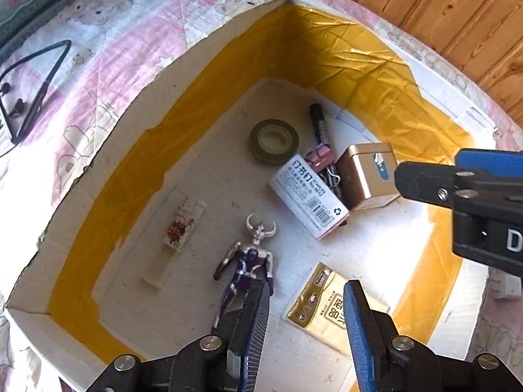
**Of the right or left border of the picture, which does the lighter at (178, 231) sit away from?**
right

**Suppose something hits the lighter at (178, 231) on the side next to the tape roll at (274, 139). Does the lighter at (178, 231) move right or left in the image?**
left

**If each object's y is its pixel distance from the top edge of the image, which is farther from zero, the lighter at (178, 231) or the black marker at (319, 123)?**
the lighter

